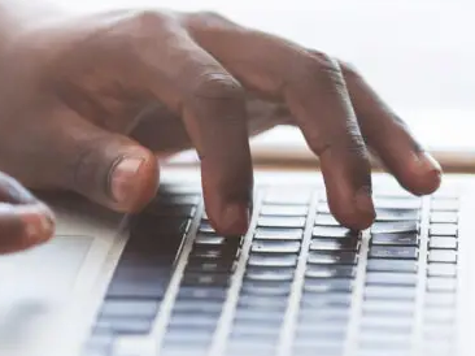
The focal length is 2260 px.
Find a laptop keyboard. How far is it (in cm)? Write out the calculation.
Location: (283, 299)
Edges: (99, 312), (454, 289)
Apparent size = √((454 - 99)² + (312 - 289)²) = 356 px
Physical size ≈ 10.2 cm
Distance = focal length × physical size / apparent size = 2260 × 10.2 / 356 = 64.8 cm
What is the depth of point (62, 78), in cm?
81.3
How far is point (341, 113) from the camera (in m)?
0.744
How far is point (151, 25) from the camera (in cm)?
80.1
